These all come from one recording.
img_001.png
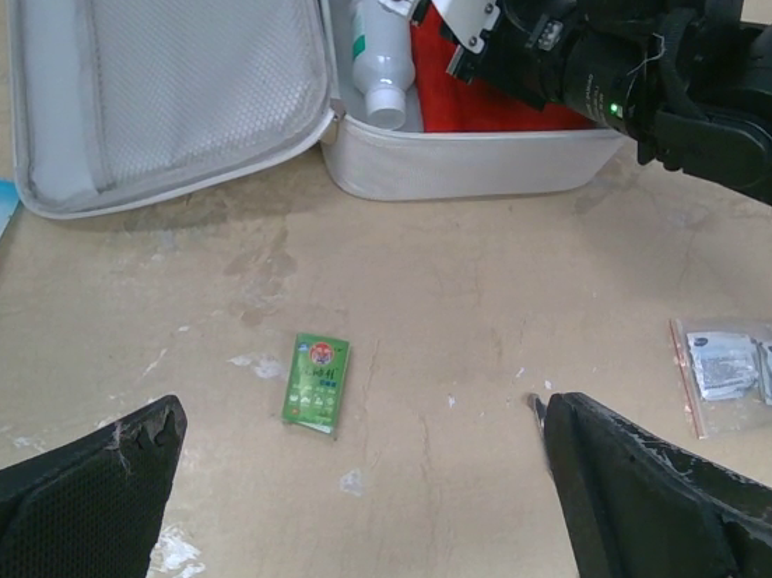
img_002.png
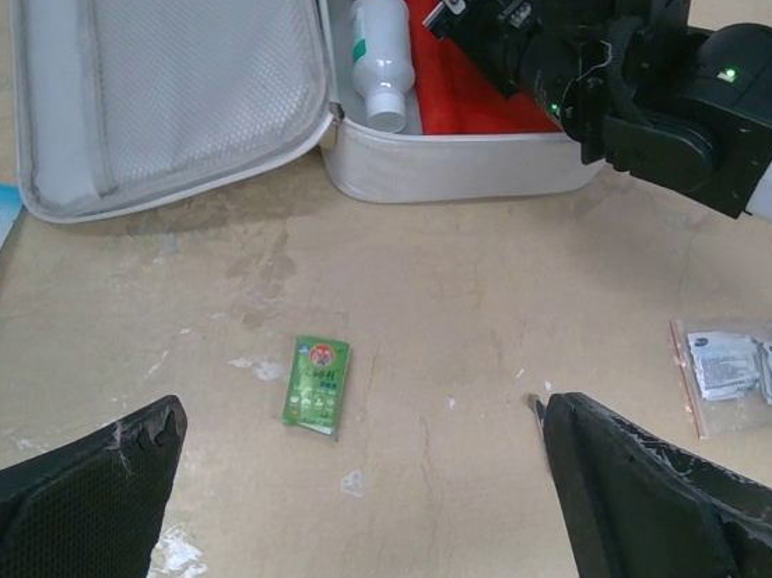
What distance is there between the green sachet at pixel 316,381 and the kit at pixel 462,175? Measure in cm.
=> ~17.3 cm
